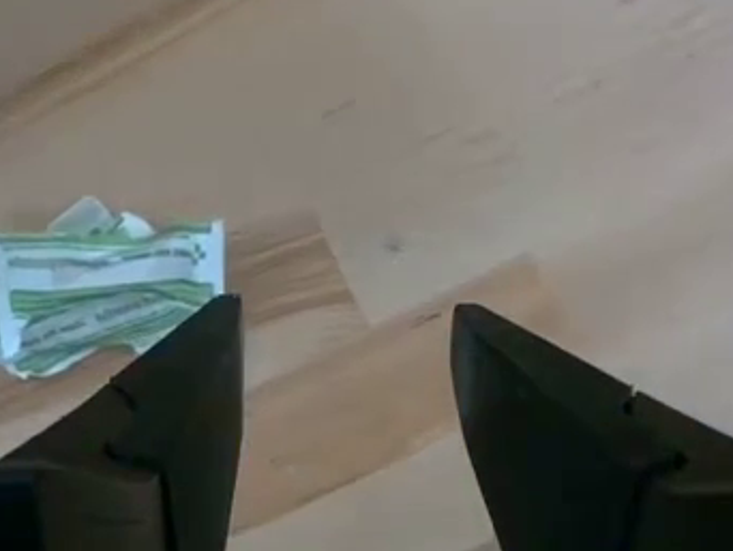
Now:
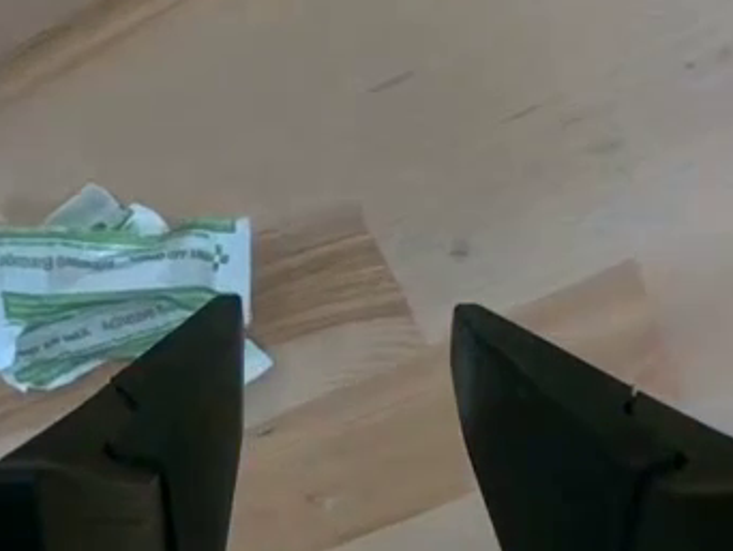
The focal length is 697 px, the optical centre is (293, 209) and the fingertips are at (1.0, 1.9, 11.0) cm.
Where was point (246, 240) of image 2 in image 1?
[220, 239]
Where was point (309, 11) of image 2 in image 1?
[272, 54]
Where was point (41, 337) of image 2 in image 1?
[42, 329]
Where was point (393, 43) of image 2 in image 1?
[338, 79]
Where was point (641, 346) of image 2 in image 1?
[540, 321]
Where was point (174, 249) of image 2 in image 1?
[159, 249]
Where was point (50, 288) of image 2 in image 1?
[52, 285]
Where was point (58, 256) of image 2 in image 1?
[60, 257]
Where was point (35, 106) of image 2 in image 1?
[41, 131]
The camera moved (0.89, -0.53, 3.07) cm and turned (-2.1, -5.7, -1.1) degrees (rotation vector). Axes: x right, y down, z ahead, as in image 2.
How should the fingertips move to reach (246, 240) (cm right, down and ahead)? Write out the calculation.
Match in image 1: (220, 239)
Lens distortion: small
Without the rotation = (220, 239) rotated by (2.1, 5.7, 1.1) degrees = (289, 213)
Parallax in x = 289 - 246 = 43 px
Pixels from centre = 289 - 293 = -4 px
Depth = (focal length * move right - pixels from centre * move ahead) / parallax = (697 * 0.89 - (-4) * 3.07) / 43 = (620.33 - (-12.28)) / 43 = 632.61 / 43 = 14.7 cm
Right of the camera = (x - centre x) * depth / focal length = (246 - 293) * 14.7 / 697 = -1.0 cm
Down from the camera = (y - centre y) * depth / focal length = (240 - 209) * 14.7 / 697 = 0.7 cm
From the fingertips = (right, down, depth) - fingertips = (-1.0, 0.7, 14.7) - (1.0, 1.9, 11.0) = (-2.0, -1.2, 3.7) cm
Between the fingers? no
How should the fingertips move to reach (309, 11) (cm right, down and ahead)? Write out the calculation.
Match in image 1: (272, 54)
Lens distortion: small
Without the rotation = (272, 54) rotated by (2.1, 5.7, 1.1) degrees = (345, 27)
Parallax in x = 345 - 309 = 36 px
Pixels from centre = 345 - 293 = 52 px
Depth = (focal length * move right - pixels from centre * move ahead) / parallax = (697 * 0.89 - 52 * 3.07) / 36 = (620.33 - 159.64) / 36 = 460.69 / 36 = 12.8 cm
Right of the camera = (x - centre x) * depth / focal length = (309 - 293) * 12.8 / 697 = 0.3 cm
Down from the camera = (y - centre y) * depth / focal length = (11 - 209) * 12.8 / 697 = -3.6 cm
From the fingertips = (right, down, depth) - fingertips = (0.3, -3.6, 12.8) - (1.0, 1.9, 11.0) = (-0.7, -5.5, 1.8) cm
Between the fingers? no
